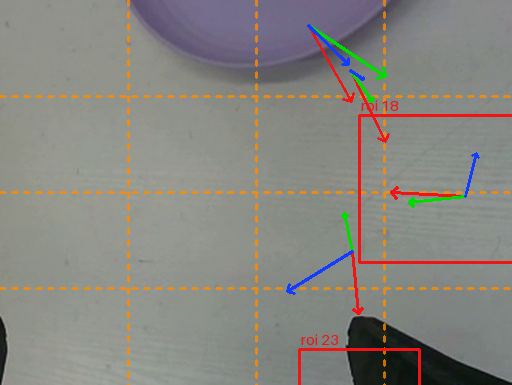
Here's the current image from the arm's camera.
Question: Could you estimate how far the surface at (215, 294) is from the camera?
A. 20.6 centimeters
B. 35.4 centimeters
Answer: B. 35.4 centimeters

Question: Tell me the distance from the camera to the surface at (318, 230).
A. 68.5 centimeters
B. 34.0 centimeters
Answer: B. 34.0 centimeters

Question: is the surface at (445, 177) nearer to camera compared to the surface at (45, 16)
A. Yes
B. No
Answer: A. Yes

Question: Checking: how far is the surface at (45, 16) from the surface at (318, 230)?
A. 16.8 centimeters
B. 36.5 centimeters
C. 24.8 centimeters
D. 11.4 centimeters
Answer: C. 24.8 centimeters

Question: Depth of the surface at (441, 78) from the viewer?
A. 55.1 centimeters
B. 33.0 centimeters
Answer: B. 33.0 centimeters

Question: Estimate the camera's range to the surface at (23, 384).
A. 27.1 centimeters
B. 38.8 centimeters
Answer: B. 38.8 centimeters

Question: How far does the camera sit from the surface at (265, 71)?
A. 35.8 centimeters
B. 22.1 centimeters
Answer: A. 35.8 centimeters

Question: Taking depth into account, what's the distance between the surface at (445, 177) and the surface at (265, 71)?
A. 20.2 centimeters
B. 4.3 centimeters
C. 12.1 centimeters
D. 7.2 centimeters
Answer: C. 12.1 centimeters

